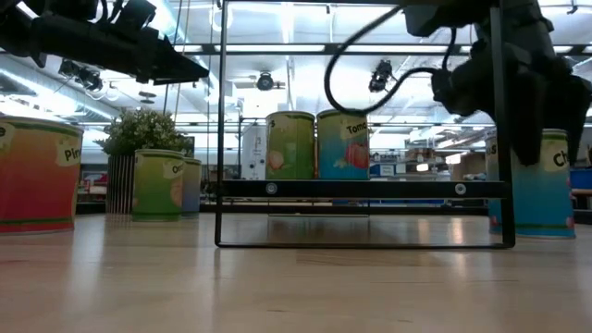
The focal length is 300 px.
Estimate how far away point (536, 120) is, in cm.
25.5
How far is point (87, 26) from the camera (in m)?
0.402
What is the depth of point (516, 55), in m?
0.236
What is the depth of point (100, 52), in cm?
41.0
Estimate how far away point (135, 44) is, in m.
0.374
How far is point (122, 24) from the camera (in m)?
0.418
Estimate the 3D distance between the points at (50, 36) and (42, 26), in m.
0.013
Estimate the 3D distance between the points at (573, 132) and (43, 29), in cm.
61.8
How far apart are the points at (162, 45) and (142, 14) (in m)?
0.073
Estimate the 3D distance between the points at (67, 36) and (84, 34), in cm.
1.9
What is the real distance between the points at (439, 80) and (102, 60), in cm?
43.9
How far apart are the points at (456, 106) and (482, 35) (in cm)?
7.8
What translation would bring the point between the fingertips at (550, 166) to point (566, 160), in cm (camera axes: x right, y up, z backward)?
3.3, 0.6, -2.0
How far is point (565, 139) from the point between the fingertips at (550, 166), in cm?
4.9
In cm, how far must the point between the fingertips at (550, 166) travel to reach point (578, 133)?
5.3
